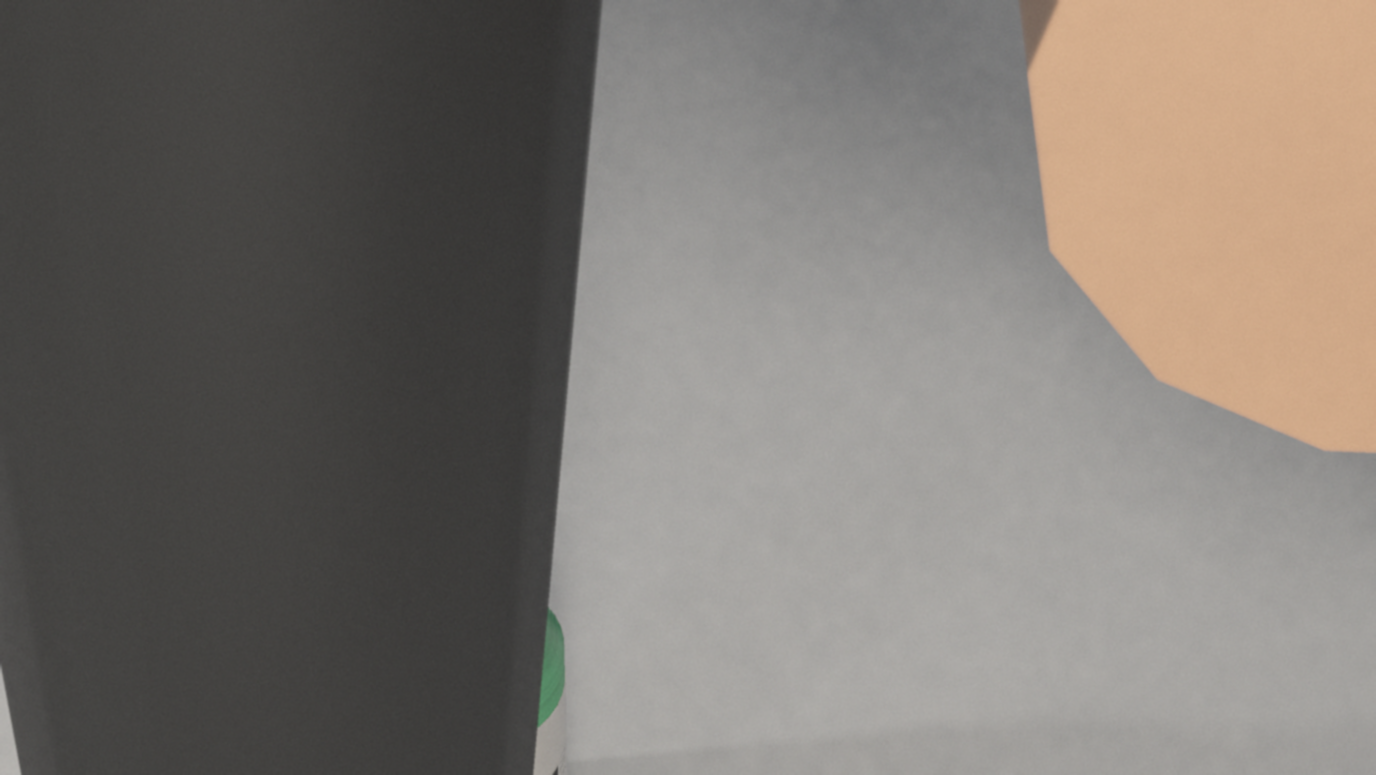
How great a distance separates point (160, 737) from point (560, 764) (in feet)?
1.110

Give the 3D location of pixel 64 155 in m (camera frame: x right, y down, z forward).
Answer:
(-0.064, -0.024, 0.220)

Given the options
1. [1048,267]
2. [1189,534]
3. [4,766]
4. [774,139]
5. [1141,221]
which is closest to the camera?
[1141,221]

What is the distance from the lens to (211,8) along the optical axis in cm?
20.6

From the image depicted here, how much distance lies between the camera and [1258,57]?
0.217 meters

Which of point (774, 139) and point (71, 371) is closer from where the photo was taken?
point (71, 371)

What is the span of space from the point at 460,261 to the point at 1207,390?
0.088 m

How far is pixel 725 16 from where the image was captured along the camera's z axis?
0.986m

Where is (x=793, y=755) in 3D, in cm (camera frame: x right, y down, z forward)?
(3.4, 11.7, 68.2)

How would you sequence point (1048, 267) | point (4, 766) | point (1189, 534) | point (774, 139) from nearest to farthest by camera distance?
point (4, 766), point (1189, 534), point (1048, 267), point (774, 139)

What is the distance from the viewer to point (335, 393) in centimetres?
24.5

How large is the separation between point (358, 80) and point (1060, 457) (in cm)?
59.4

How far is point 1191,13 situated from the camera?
0.702 ft

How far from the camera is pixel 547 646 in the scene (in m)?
0.585

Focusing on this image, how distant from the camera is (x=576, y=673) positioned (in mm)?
704

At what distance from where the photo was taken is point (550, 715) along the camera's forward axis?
23.38 inches

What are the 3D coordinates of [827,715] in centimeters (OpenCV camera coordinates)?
(4.5, 10.6, 69.4)

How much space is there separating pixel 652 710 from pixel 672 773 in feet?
0.084

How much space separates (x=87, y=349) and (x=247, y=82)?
4.5 cm

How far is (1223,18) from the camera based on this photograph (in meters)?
0.214

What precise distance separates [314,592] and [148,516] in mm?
23

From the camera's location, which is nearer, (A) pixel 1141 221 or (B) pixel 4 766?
(A) pixel 1141 221
